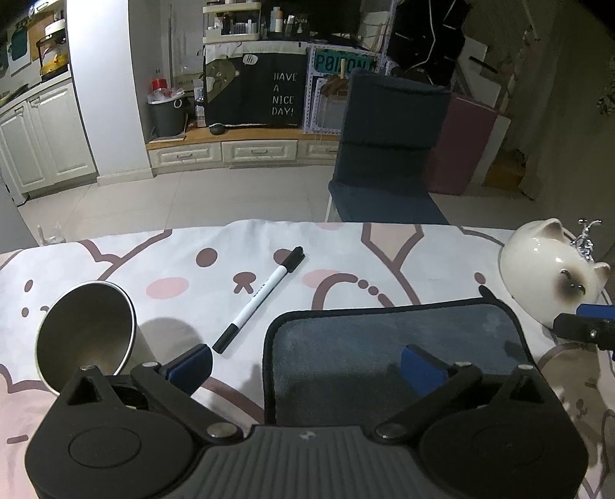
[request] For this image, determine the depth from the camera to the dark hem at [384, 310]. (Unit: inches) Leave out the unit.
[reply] 11.3
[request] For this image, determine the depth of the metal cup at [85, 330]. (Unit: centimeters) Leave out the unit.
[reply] 16.6
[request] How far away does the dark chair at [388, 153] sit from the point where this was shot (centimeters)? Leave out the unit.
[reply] 92.4
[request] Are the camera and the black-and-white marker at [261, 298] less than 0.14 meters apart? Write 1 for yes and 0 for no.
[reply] 0
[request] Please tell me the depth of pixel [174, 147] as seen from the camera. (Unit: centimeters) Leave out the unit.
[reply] 154.7
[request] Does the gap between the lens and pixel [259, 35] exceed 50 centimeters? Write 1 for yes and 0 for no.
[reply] 1
